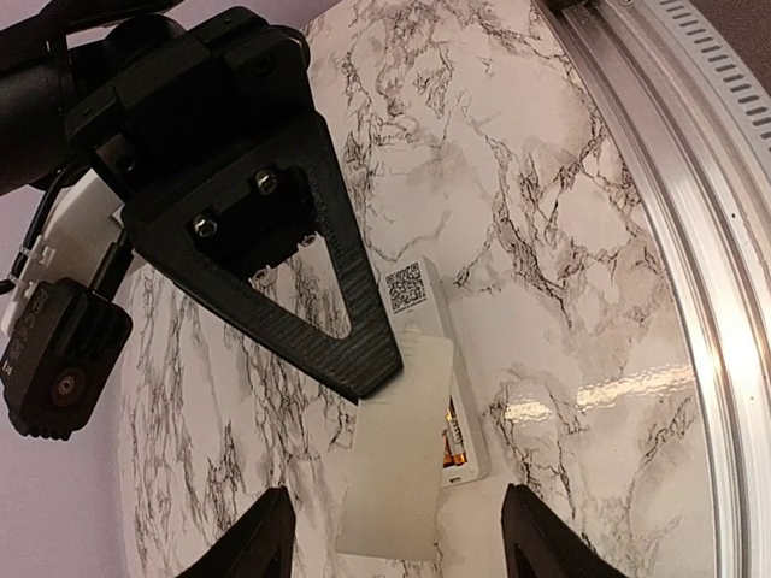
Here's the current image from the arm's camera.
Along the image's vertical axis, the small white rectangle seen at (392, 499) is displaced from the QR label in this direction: down.
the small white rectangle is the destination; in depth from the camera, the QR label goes closer
